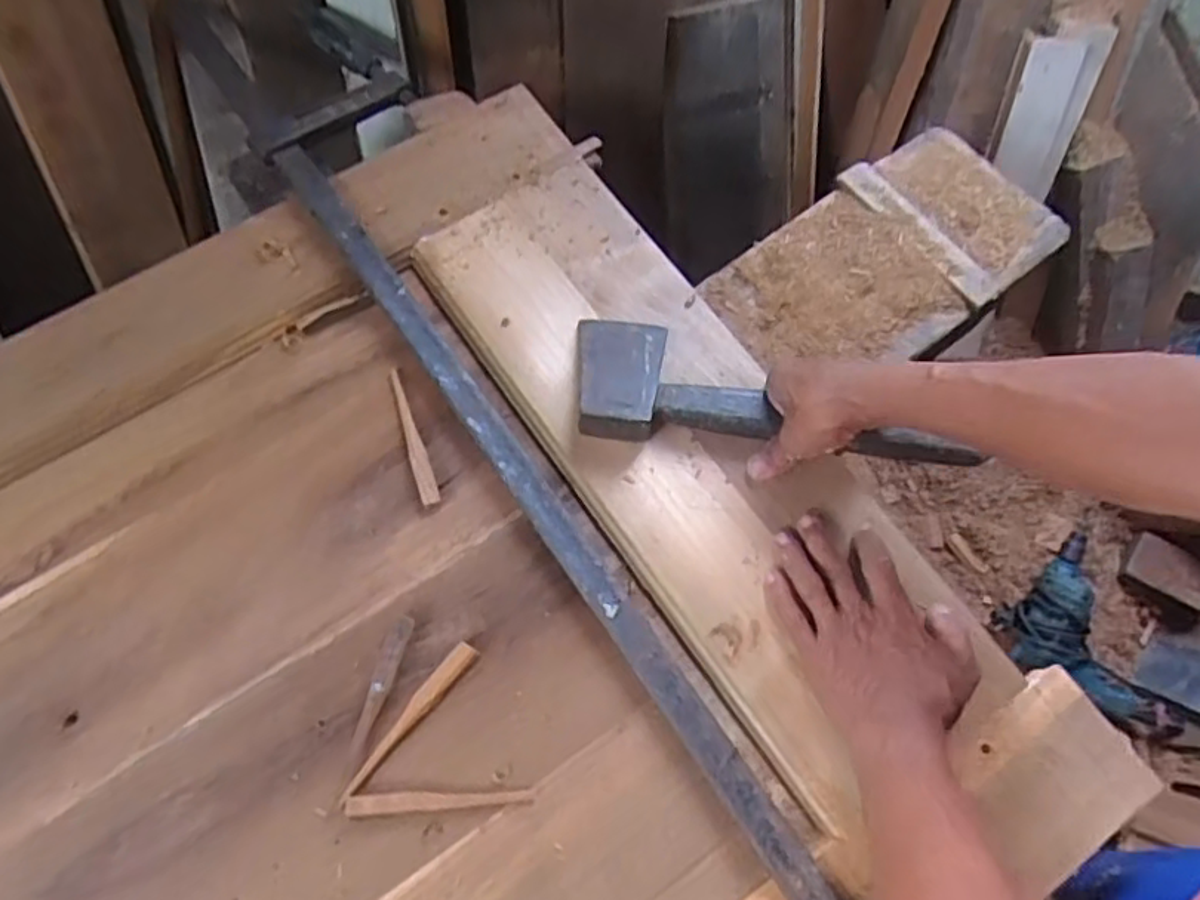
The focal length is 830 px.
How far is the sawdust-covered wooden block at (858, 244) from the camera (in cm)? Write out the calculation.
Opposite edges: (755, 359), (1006, 178)
Real size ≈ 30.9 cm
Size in the image = sqrt((1006 - 755)^2 + (359 - 178)^2) = 309 px
Depth = focal length * real size / size in the image = 830 * 30.9 / 309 = 83.0 cm
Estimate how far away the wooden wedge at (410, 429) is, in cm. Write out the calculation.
Opposite edges: (390, 369), (433, 507)
Real size ≈ 11.7 cm
Size in the image = sqrt((433 - 390)^2 + (507 - 369)^2) = 145 px
Depth = focal length * real size / size in the image = 830 * 11.7 / 145 = 67.0 cm
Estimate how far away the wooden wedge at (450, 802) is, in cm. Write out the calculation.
Opposite edges: (343, 808), (534, 792)
Real size ≈ 13.2 cm
Size in the image = sqrt((534 - 343)^2 + (808 - 792)^2) = 192 px
Depth = focal length * real size / size in the image = 830 * 13.2 / 192 = 57.1 cm
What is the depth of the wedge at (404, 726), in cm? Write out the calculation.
Opposite edges: (475, 648), (339, 802)
Real size ≈ 14.7 cm
Size in the image = sqrt((475 - 339)^2 + (802 - 648)^2) = 205 px
Depth = focal length * real size / size in the image = 830 * 14.7 / 205 = 59.5 cm
